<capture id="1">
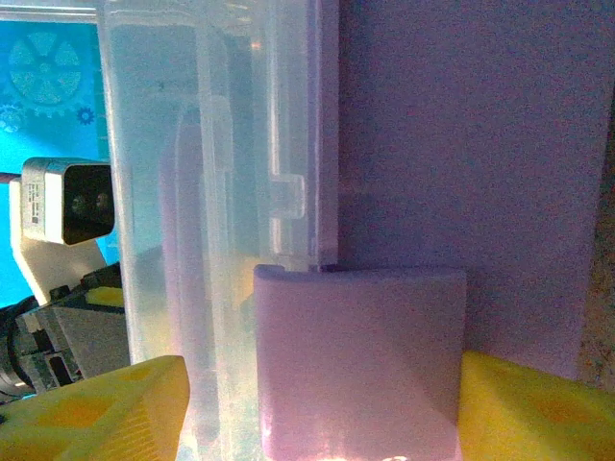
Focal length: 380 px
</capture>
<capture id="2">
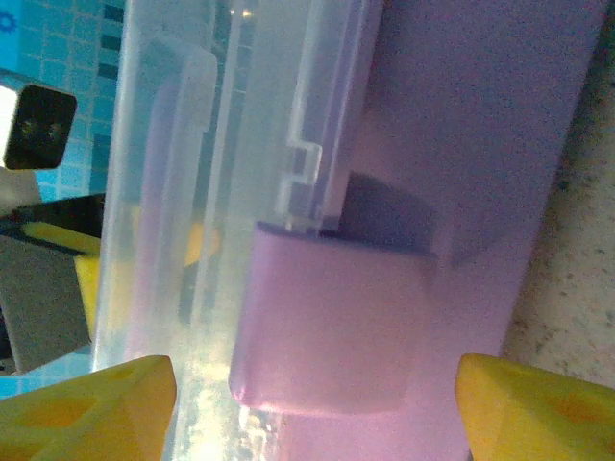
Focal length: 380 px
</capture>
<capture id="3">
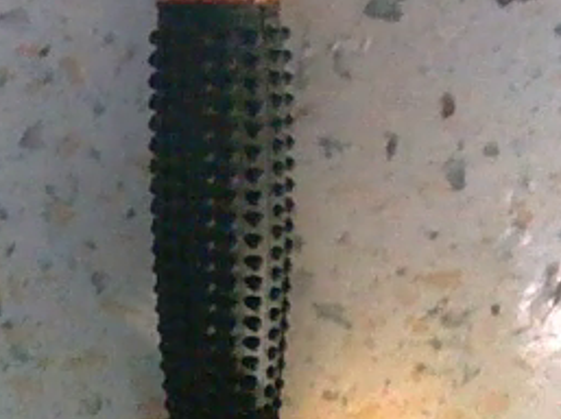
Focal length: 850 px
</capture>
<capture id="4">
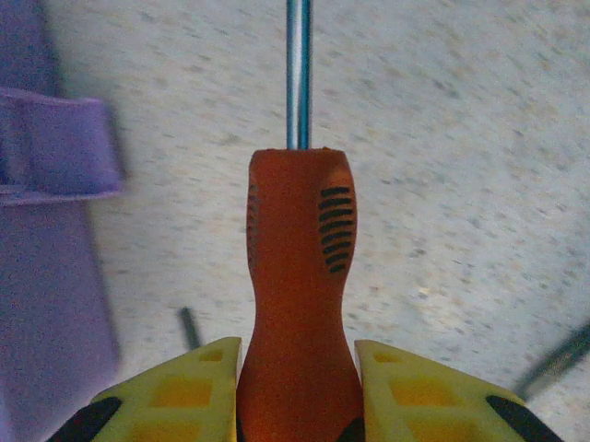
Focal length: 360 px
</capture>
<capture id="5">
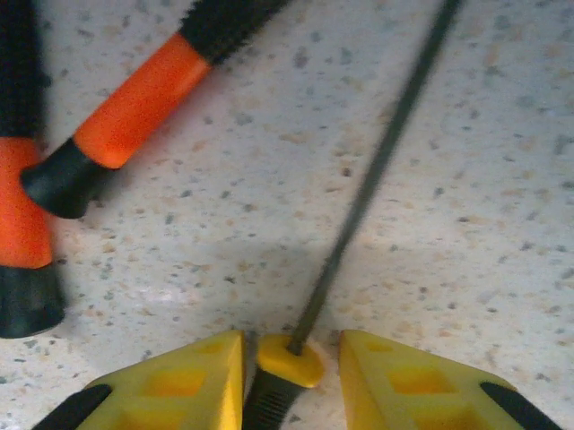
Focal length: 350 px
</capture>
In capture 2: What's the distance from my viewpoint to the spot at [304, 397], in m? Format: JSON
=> {"answer_m": 0.094}
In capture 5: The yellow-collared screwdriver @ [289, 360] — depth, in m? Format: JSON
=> {"answer_m": 0.086}
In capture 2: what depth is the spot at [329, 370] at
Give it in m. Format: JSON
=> {"answer_m": 0.095}
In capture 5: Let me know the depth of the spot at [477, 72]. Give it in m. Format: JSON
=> {"answer_m": 0.075}
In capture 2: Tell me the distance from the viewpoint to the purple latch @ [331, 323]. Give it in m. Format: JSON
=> {"answer_m": 0.093}
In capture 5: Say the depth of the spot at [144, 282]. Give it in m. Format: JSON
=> {"answer_m": 0.094}
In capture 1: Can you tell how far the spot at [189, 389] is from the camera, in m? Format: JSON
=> {"answer_m": 0.095}
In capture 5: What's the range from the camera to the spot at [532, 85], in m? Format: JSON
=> {"answer_m": 0.075}
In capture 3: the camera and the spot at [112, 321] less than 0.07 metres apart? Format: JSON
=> {"answer": false}
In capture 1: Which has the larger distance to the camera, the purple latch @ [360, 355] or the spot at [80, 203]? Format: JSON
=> {"answer": "spot at [80, 203]"}
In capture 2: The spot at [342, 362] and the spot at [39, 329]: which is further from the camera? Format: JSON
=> {"answer": "spot at [39, 329]"}
